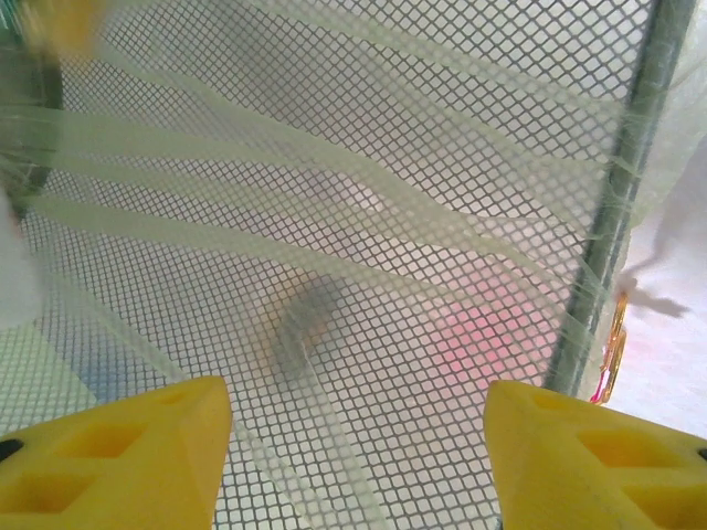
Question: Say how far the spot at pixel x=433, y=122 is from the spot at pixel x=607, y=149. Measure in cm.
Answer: Best guess: 11.9 centimeters.

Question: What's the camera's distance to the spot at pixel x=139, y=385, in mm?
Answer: Estimated at 333 millimeters.

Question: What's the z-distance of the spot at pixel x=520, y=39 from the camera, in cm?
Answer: About 24.1 centimeters.

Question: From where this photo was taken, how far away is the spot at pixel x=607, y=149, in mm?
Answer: Estimated at 273 millimeters.

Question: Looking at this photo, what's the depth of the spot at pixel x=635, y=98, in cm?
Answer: The depth is 23.7 centimeters.

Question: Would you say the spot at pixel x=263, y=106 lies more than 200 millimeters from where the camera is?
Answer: Yes.

